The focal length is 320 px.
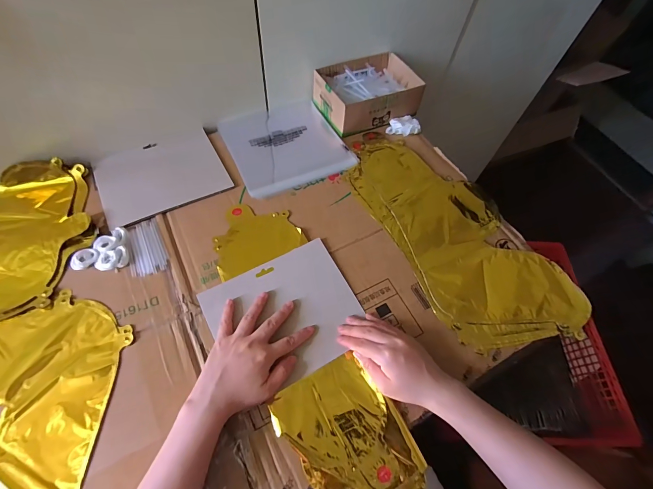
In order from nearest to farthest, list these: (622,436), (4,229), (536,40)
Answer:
(4,229) → (622,436) → (536,40)

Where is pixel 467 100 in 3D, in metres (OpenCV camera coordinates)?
(0.536, -0.547, 1.213)

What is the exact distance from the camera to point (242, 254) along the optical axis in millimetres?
473

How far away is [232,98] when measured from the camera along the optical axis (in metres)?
0.627

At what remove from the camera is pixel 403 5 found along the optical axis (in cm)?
66.0

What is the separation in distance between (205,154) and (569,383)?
0.876 meters

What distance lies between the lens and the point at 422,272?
1.574 ft

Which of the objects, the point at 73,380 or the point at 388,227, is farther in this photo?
the point at 388,227

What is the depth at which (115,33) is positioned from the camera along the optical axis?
50.7 cm

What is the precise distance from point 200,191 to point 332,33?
1.396ft

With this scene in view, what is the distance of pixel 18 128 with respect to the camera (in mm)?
473

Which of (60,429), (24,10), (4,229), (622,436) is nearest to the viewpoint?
(60,429)

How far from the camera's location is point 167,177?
0.586 metres

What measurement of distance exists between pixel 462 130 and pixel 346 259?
105.5 cm

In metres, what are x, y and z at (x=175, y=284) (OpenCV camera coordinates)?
(-0.211, 0.056, 0.446)

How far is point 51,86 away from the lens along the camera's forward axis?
475 mm

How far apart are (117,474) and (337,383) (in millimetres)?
253

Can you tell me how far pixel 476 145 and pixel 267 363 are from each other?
1247 mm

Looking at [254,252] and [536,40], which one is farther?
[536,40]

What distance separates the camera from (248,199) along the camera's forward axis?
52.9 cm

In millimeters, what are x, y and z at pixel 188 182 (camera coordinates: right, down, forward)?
(-262, -117, 604)

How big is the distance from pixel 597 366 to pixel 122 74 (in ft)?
3.671

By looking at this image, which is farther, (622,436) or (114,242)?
(622,436)
